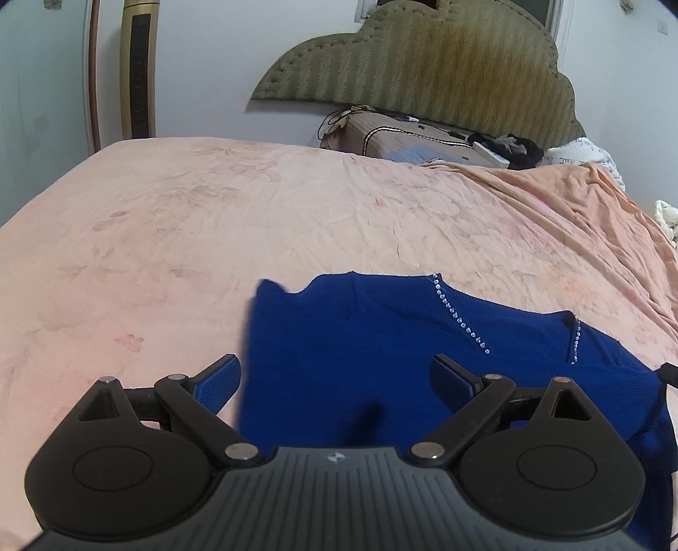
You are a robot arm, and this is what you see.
**Question:** quick q: point (467, 83) farther from cam than point (402, 249)?
**Answer:** yes

**Question:** quick q: point (434, 185) farther from cam than point (424, 474)?
**Answer:** yes

**Question:** quick q: point (454, 189) farther from cam than point (199, 342)?
**Answer:** yes

**Question:** what is distance of point (184, 421) to the camera
Measure in cm.
**Answer:** Maybe 6.9 centimeters.

**Question:** How far is point (434, 185) away from point (454, 189)? Measure in cm.
**Answer:** 4.1 centimeters or so.

**Question:** dist point (199, 342) to point (424, 474)? Measure in cm.
**Answer:** Straight line: 19.8 centimeters.

